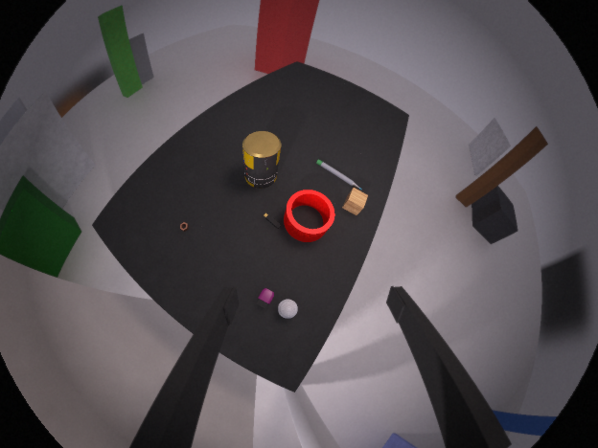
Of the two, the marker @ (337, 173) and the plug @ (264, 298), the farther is the marker.
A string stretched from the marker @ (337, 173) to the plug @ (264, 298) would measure 334 millimetres.
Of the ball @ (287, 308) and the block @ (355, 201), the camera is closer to the ball.
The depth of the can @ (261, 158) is 345 millimetres.
